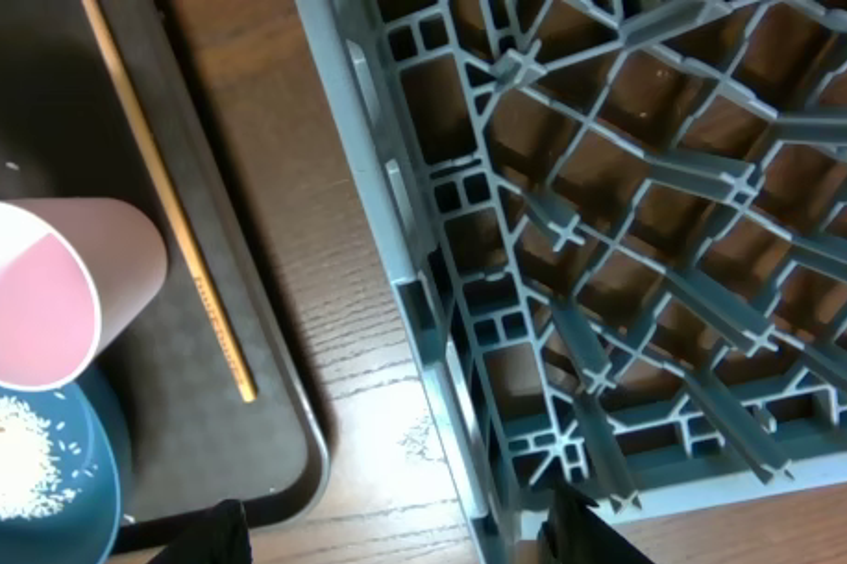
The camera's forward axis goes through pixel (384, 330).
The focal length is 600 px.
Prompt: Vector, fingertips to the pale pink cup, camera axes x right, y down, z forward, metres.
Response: (-0.164, -0.064, 0.193)

